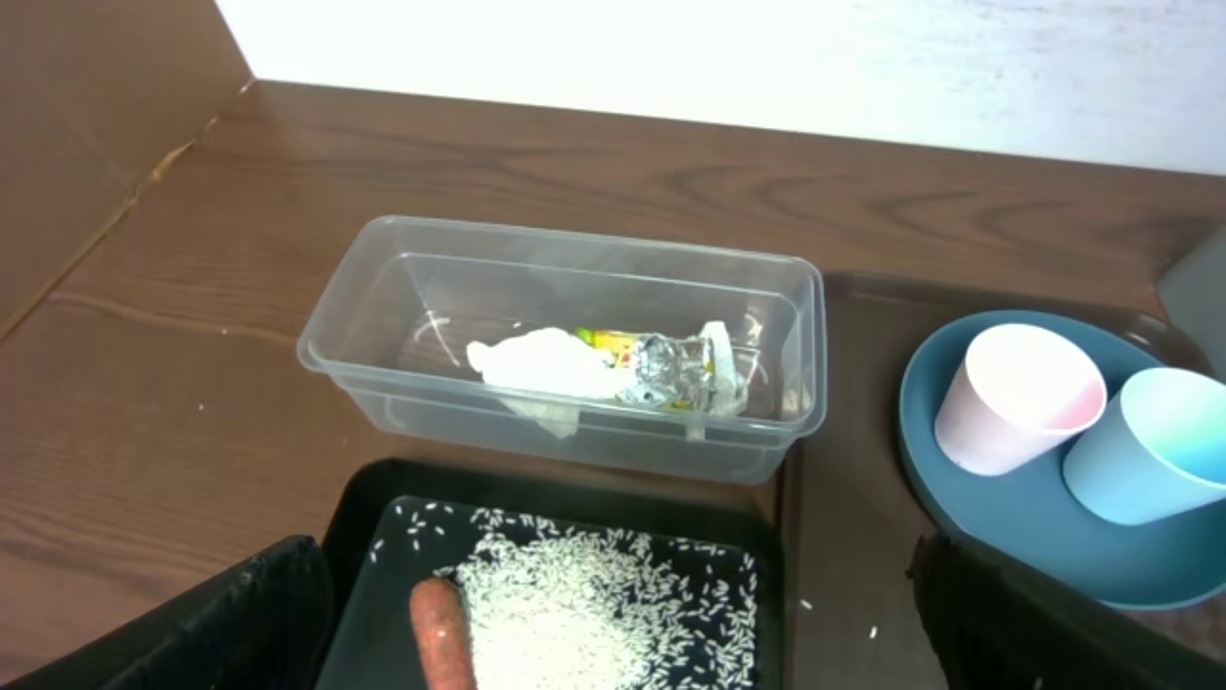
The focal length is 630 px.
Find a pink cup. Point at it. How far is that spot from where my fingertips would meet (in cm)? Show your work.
Where the fingertips would meet: at (611, 566), depth ≈ 9.5 cm
Pink cup: at (1027, 390), depth ≈ 38.0 cm
Forward = object depth − fingertip depth = 38.0 − 9.5 = 28.5 cm
Right of the fingertips ≈ 25.3 cm
Down from the fingertips ≈ -0.7 cm
Straight-line distance = √(forward² + right² + down²) = √(28.5² + 25.3² + (-0.7)²) = 38.1 cm
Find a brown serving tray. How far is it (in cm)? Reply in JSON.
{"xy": [857, 520], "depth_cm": 40.3}
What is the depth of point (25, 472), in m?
0.44
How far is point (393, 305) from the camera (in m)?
0.47
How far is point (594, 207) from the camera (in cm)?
58.6
